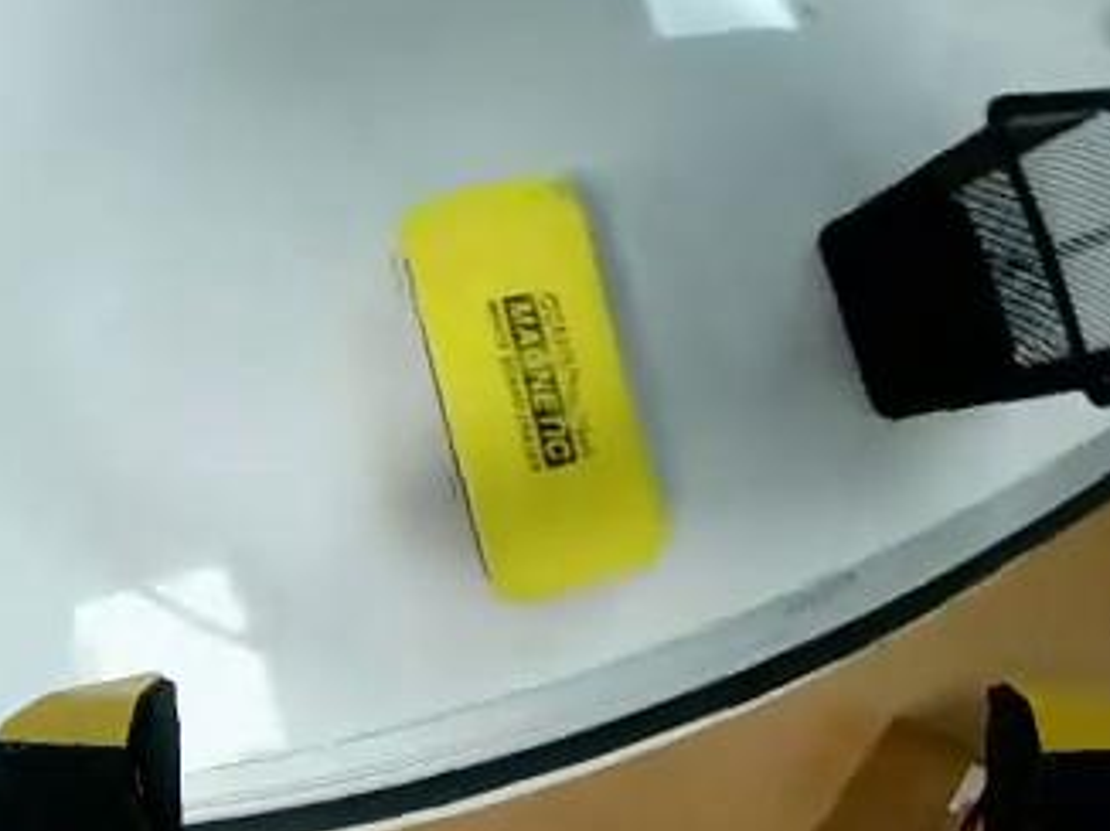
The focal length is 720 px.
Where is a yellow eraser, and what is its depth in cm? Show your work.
Location: (502, 257)
Edges: (483, 190), (584, 582)
Span in the image = √((584 − 483)² + (582 − 190)²) = 405 px
Actual span ≈ 10.6 cm
Distance from the camera = focal length × actual span / span in the image = 720 × 10.6 / 405 = 18.8 cm
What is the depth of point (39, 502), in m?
0.175
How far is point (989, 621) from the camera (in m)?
1.112
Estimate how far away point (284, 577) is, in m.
0.189
